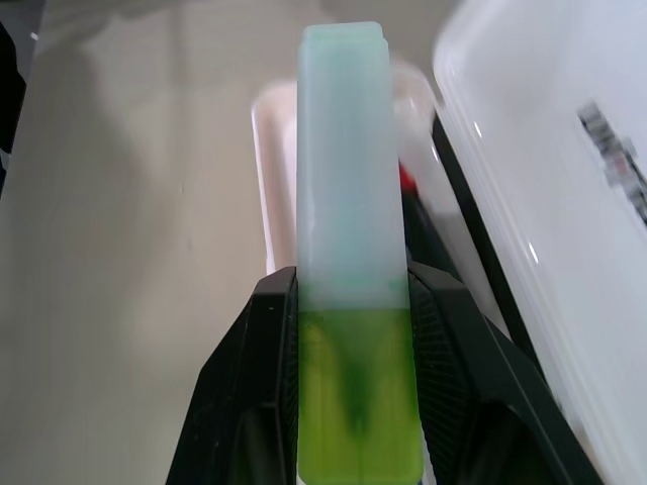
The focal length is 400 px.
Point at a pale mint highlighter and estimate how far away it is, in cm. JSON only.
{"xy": [358, 403], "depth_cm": 8.1}
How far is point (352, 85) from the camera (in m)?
0.105
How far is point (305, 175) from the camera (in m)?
0.099
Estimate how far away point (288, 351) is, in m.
0.065
